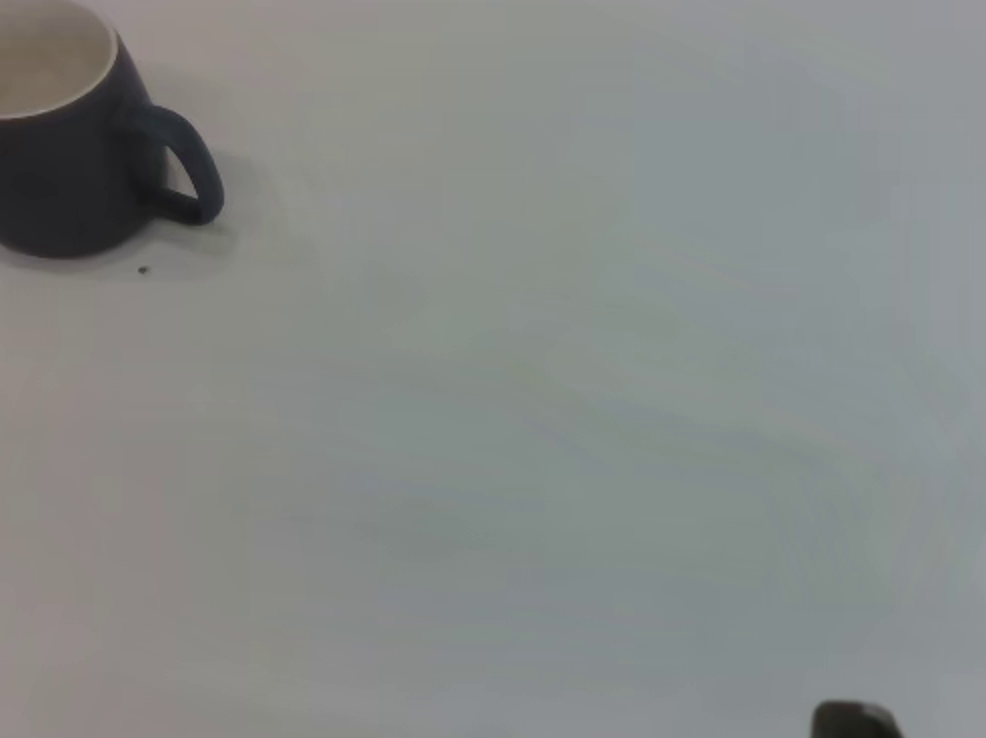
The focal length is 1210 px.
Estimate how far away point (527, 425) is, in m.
0.55
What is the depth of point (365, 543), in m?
0.51
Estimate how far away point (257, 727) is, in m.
0.47
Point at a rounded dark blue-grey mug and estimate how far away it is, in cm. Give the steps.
Pixel: (73, 137)
Edge pixels: (108, 249), (109, 25)
Span in the image = √((109 − 108)² + (249 − 25)²) = 224 px
Actual span ≈ 9.9 cm
Distance = focal length × actual span / span in the image = 1210 × 9.9 / 224 = 53.5 cm
